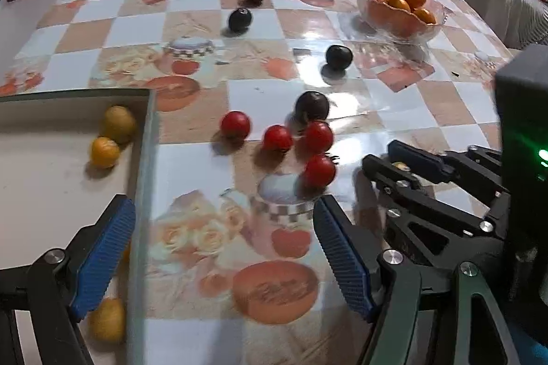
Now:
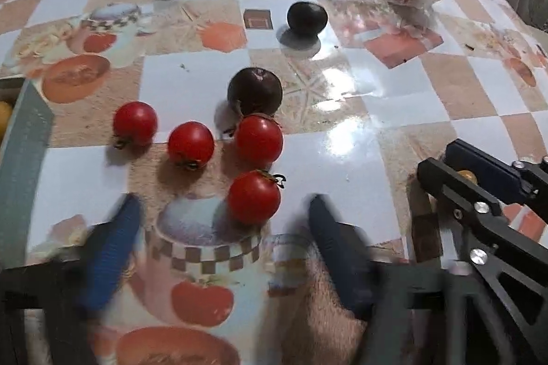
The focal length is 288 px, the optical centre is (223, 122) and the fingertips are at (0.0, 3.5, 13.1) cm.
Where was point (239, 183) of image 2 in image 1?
[312, 163]
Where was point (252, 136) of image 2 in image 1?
[317, 134]
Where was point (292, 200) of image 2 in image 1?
[340, 175]
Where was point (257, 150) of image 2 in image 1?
[320, 143]
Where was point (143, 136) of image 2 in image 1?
[243, 135]
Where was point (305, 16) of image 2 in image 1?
[338, 56]
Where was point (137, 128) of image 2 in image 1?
[239, 129]
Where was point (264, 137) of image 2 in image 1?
[324, 135]
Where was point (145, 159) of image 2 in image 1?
[242, 150]
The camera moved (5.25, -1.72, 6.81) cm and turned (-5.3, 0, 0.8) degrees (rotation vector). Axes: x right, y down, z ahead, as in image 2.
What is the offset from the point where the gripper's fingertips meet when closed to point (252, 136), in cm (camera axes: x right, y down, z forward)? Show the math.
Same point in image 1: (317, 134)
Lens distortion: too large to triangulate
Depth ≈ 12.3 cm
Right of the camera = (x - centre x) · depth / focal length = (252 - 223) · 12.3 / 288 = 1.2 cm
Down from the camera = (y - centre y) · depth / focal length = (136 - 122) · 12.3 / 288 = 0.6 cm
Offset = (right, down, depth) - fingertips = (1.2, 0.6, 12.3) - (0.0, 3.5, 13.1) = (1.2, -2.9, -0.8) cm
Between the fingers? no
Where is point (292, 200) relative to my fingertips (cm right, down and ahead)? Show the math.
Same point in image 1: (340, 175)
Lens distortion: small
Corrected for the turn = (340, 175) rotated by (5.3, 0, -0.8) degrees = (339, 146)
Parallax in y = 146 - 200 = -54 px
Pixels from centre = 146 - 122 = 24 px
Depth = (focal length · move down - pixels from centre · move ahead) / parallax = (288 · (-1.72) - 24 · 6.81) / (-54) = (-495.36 - 163.44) / (-54) = -658.8 / (-54) = 12.2 cm
Right of the camera ≈ 3.0 cm
Down from the camera ≈ 3.5 cm
Offset = (right, down, depth) - fingertips = (3.0, 3.5, 12.2) - (0.0, 3.5, 13.1) = (3.0, 0.0, -0.9) cm
Between the fingers? maybe
